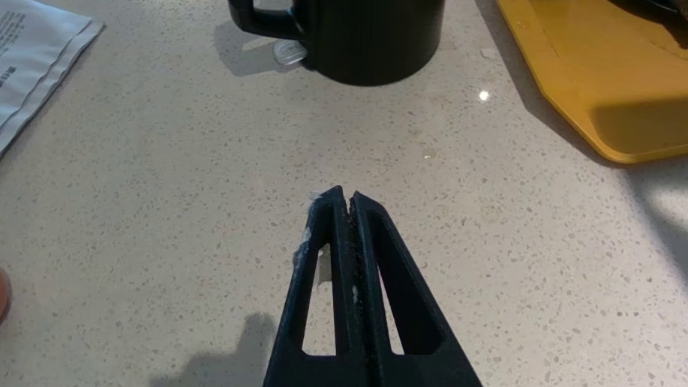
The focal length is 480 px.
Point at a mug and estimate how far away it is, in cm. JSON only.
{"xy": [363, 16], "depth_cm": 36.9}
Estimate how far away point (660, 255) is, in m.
0.357
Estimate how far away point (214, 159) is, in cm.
42.1
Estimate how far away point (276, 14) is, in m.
0.398
